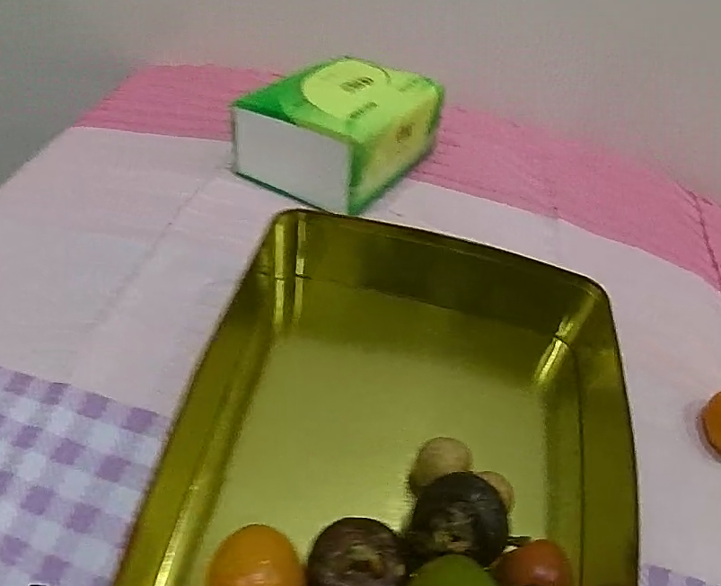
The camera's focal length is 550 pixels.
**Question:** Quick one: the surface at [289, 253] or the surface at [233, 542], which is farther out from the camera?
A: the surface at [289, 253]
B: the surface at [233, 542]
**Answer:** A

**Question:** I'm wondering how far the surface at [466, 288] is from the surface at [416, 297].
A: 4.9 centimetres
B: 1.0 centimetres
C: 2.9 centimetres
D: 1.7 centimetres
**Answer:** C

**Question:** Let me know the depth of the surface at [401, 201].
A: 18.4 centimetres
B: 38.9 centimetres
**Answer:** B

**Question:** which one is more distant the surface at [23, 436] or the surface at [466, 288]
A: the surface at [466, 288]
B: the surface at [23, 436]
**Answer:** A

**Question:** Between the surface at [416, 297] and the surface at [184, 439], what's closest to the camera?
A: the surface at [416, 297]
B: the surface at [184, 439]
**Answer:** B

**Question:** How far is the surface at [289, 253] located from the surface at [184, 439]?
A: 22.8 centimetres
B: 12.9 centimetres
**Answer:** B

